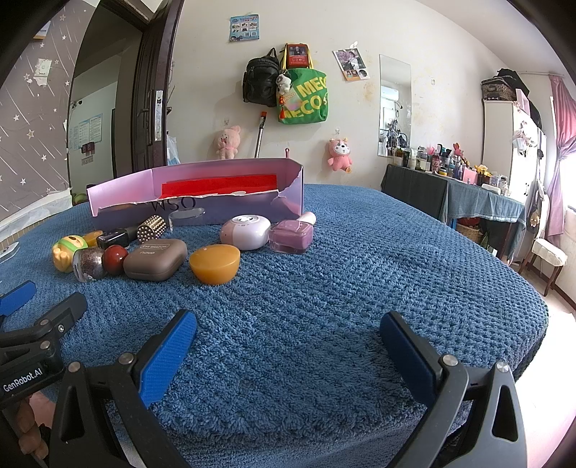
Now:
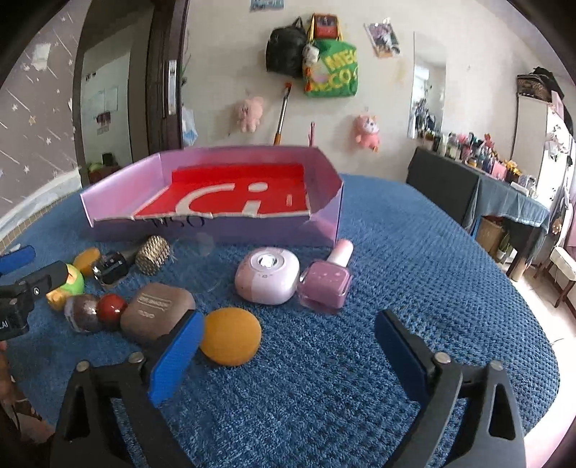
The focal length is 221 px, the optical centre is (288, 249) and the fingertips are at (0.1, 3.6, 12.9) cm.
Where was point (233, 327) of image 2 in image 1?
[217, 252]
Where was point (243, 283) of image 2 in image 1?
[226, 231]
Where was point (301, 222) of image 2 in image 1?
[272, 198]
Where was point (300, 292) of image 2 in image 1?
[272, 239]
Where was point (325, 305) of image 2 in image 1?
[293, 248]
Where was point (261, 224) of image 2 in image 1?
[240, 201]
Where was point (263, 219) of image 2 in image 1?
[241, 197]
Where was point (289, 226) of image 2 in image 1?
[263, 204]
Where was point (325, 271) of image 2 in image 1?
[291, 223]
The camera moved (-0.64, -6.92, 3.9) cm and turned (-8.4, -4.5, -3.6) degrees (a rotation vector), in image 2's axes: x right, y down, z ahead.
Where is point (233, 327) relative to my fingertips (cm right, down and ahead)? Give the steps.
In image 1: (217, 252)
Lens distortion: small
Without the rotation = (217, 252) rotated by (8.4, 4.5, 3.6) degrees = (236, 216)
Shift in y = 216 - 327 = -111 px
Pixels from centre = 216 - 249 = -33 px
Depth = (focal length · move down - pixels from centre · move ahead) / shift = (221 · (-6.92) - (-33) · 3.9) / (-111) = (-1529.32 - (-128.7)) / (-111) = -1400.62 / (-111) = 12.6 cm
Right of the camera ≈ -3.3 cm
Down from the camera ≈ 4.7 cm
Offset = (right, down, depth) - fingertips = (-3.3, 4.7, 12.6) - (0.1, 3.6, 12.9) = (-3.4, 1.1, -0.3) cm
If I closed now, would that point be between the fingertips? maybe
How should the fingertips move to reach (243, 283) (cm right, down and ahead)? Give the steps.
In image 1: (226, 231)
Lens distortion: small
Without the rotation = (226, 231) rotated by (8.4, 4.5, 3.6) degrees = (245, 195)
Shift in y = 195 - 283 = -88 px
Pixels from centre = 195 - 249 = -54 px
Depth = (focal length · move down - pixels from centre · move ahead) / shift = (221 · (-6.92) - (-54) · 3.9) / (-88) = (-1529.32 - (-210.6)) / (-88) = -1318.72 / (-88) = 15.0 cm
Right of the camera = (x - centre x) · depth / focal length = (243 - 288) · 15.0 / 221 = -3.1 cm
Down from the camera = (y - centre y) · depth / focal length = (283 - 249) · 15.0 / 221 = 2.3 cm
Offset = (right, down, depth) - fingertips = (-3.1, 2.3, 15.0) - (0.1, 3.6, 12.9) = (-3.2, -1.3, 2.1) cm
If I closed now, would that point be between the fingertips? no
